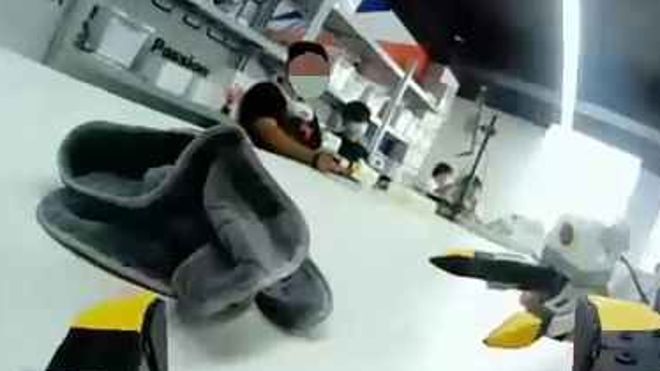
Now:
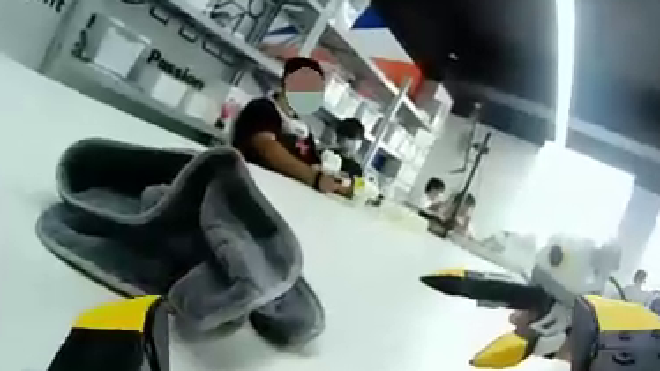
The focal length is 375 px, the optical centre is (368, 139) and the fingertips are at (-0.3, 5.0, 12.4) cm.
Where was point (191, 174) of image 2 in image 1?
[194, 153]
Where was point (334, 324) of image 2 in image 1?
[341, 307]
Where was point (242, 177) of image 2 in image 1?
[247, 156]
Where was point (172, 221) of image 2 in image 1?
[174, 203]
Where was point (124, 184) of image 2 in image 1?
[126, 167]
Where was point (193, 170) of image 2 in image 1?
[196, 150]
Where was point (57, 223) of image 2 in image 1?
[59, 208]
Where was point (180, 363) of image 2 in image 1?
[182, 350]
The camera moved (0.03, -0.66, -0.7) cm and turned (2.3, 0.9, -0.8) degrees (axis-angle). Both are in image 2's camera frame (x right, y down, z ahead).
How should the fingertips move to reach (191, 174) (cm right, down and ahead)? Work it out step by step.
Match in image 1: (194, 153)
Lens distortion: too large to triangulate
Estimated depth ≈ 24.1 cm
Right of the camera ≈ -12.4 cm
Down from the camera ≈ 2.4 cm
From the fingertips = (right, down, depth) − fingertips = (-12.4, 2.4, 24.1) − (-0.3, 5.0, 12.4) = (-12.1, -2.6, 11.7) cm
Between the fingers? no
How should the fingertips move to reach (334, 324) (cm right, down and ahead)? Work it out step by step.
Match in image 1: (341, 307)
Lens distortion: too large to triangulate
Estimated depth ≈ 34.3 cm
Right of the camera ≈ -3.4 cm
Down from the camera ≈ 18.5 cm
From the fingertips = (right, down, depth) − fingertips = (-3.4, 18.5, 34.3) − (-0.3, 5.0, 12.4) = (-3.1, 13.5, 21.9) cm
Between the fingers? no
